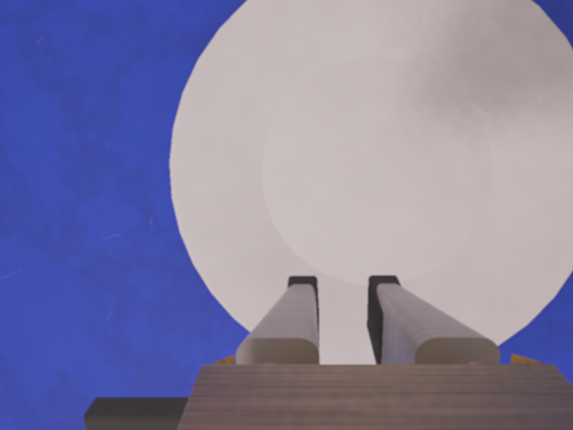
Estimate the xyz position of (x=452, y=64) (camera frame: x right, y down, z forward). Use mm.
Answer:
(80, -73, 228)

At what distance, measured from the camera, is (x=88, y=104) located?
0.269 m

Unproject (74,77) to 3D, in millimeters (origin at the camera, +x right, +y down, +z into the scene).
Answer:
(-118, -77, 269)

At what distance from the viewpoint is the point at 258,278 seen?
251 mm

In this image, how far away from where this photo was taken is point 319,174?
24.8cm

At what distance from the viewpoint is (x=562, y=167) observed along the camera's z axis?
217mm

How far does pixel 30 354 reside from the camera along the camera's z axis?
0.972 ft

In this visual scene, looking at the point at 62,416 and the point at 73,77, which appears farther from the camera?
the point at 62,416

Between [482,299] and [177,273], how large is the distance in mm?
165

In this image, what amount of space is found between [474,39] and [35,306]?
286 millimetres

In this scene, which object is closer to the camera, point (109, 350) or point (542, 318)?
point (542, 318)

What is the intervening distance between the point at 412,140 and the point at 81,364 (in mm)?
235

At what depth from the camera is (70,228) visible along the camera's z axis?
281 mm

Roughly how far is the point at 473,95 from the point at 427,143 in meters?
0.031

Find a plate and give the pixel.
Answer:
(387,152)

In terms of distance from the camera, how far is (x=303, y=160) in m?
0.248

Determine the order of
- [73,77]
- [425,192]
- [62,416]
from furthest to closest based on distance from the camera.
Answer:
[62,416] → [73,77] → [425,192]

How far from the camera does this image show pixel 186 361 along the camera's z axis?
0.915 ft
